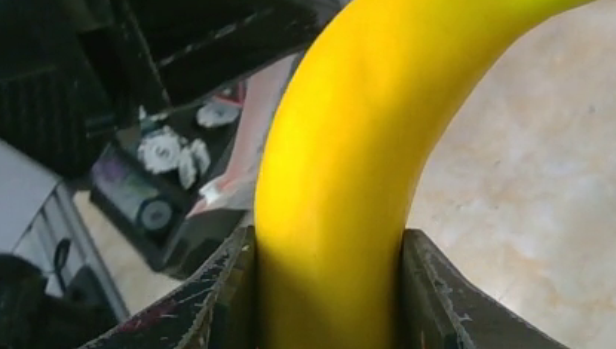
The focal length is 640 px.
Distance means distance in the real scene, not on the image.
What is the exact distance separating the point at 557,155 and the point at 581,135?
18 millimetres

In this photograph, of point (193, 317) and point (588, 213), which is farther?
point (588, 213)

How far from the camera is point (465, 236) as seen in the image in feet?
1.35

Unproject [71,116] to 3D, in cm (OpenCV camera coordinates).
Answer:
(-26.1, -6.5, 73.0)

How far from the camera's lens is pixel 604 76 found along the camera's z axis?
0.39 m

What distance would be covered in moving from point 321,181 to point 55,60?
0.12m

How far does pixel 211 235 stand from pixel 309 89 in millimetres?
450

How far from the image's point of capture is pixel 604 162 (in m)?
0.36

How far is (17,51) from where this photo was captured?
210 millimetres

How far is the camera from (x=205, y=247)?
566 mm

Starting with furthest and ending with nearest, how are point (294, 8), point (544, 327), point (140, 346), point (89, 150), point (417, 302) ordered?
point (89, 150) > point (544, 327) > point (294, 8) > point (417, 302) > point (140, 346)

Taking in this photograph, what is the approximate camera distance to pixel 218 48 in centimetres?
24.5

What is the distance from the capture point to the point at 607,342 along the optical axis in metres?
0.32

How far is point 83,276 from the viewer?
2.370 feet

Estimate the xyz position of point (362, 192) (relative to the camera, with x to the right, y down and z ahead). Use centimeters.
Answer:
(1.1, 0.3, 12.5)

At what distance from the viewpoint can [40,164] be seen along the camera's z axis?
28.62 inches

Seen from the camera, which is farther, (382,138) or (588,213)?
(588,213)

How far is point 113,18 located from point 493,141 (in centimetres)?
29.2

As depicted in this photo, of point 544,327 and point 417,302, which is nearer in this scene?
point 417,302

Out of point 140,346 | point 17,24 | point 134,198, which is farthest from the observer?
point 134,198

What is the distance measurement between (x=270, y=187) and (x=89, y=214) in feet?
2.37

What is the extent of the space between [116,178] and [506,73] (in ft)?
1.30

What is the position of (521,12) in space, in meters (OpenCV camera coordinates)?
(0.044, -0.033, 0.128)
